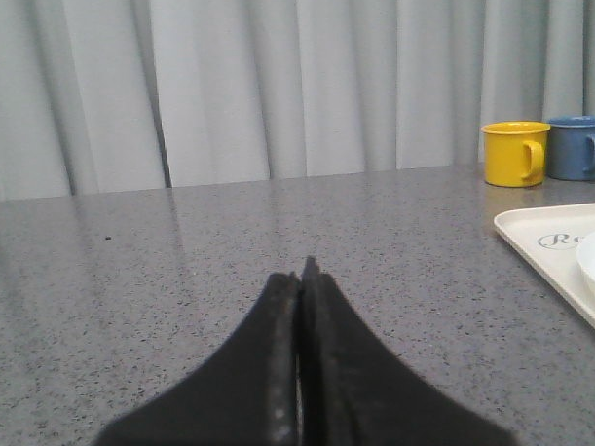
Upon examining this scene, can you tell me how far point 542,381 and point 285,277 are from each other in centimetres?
20.1

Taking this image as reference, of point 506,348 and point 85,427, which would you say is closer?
point 85,427

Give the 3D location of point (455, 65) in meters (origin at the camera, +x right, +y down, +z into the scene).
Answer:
(0.225, -0.225, 0.673)

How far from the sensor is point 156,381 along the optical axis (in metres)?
0.286

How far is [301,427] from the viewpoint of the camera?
98 millimetres

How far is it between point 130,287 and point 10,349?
0.098m

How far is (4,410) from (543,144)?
0.563 m

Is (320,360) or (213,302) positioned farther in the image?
(213,302)

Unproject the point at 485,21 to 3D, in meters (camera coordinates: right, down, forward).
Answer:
(0.260, -0.279, 0.651)

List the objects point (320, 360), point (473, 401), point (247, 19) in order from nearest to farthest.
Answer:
point (320, 360) < point (473, 401) < point (247, 19)

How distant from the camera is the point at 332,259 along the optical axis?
16.62 inches

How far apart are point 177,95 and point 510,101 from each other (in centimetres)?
47.6

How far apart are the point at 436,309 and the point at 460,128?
1.478 ft

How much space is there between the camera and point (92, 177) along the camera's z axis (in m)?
0.735

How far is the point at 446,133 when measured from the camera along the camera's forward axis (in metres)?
0.696

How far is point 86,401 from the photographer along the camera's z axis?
275mm

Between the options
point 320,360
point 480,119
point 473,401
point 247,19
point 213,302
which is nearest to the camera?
point 320,360

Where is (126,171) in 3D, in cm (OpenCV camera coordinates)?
(-25.7, -7.7, 71.9)

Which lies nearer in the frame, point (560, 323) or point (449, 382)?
point (449, 382)

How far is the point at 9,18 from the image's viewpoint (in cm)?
63.8

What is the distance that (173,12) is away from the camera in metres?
0.639

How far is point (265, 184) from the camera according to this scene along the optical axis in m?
0.703

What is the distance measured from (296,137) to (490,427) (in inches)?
26.24
